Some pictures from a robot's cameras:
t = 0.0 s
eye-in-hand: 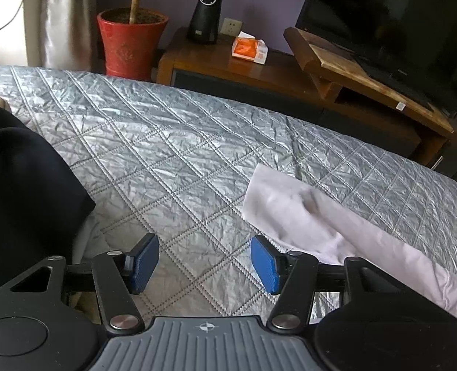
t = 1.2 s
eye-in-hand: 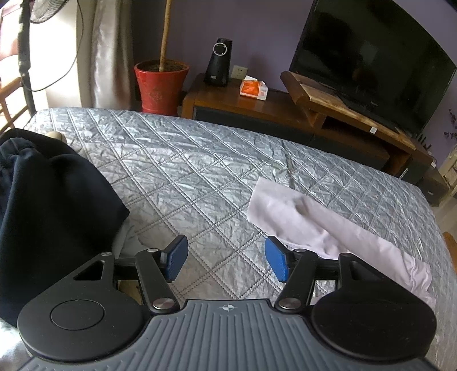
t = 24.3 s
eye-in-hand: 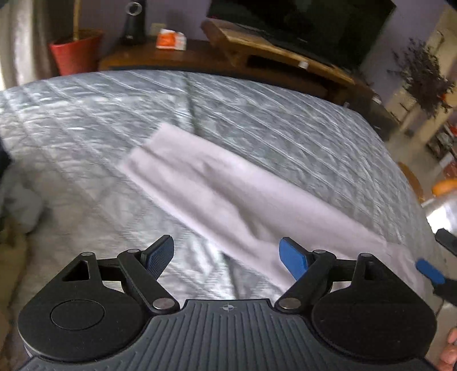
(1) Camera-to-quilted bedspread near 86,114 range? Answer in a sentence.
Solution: The quilted bedspread near 86,114 appears at a camera distance of 204 mm.
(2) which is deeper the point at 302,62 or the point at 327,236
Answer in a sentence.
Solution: Ranking the point at 302,62 and the point at 327,236 by depth, the farther comes out as the point at 302,62.
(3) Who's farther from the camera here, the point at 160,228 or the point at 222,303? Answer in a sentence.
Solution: Given the point at 160,228 and the point at 222,303, the farther one from the lens is the point at 160,228.
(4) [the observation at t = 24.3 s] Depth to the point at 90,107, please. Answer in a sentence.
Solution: The range from the camera to the point at 90,107 is 211 mm.
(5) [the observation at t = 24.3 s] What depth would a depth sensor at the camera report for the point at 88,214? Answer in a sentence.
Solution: The point at 88,214 appears at a camera distance of 147 mm.
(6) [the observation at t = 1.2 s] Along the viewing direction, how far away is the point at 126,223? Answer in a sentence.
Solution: The point at 126,223 sits 167 mm from the camera.
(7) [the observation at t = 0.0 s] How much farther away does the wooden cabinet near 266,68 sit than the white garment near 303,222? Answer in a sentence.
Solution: Behind the white garment near 303,222, at a greater camera distance, sits the wooden cabinet near 266,68, by 428 mm.
